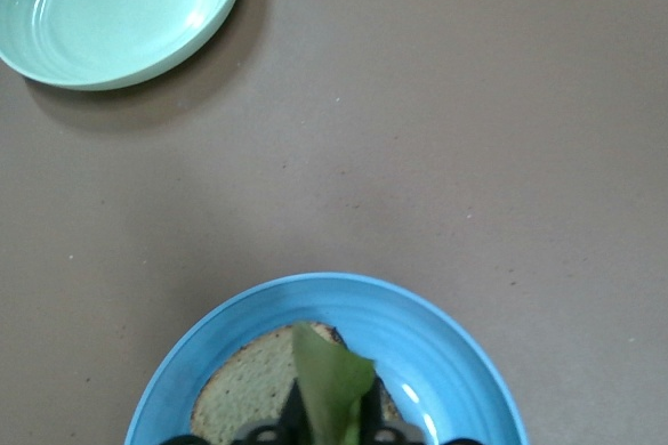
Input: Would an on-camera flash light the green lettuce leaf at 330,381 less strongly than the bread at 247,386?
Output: No
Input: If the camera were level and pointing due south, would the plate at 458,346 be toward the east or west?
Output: West
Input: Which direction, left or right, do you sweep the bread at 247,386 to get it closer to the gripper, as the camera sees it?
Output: Right
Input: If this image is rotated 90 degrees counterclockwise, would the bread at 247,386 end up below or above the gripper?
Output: Below
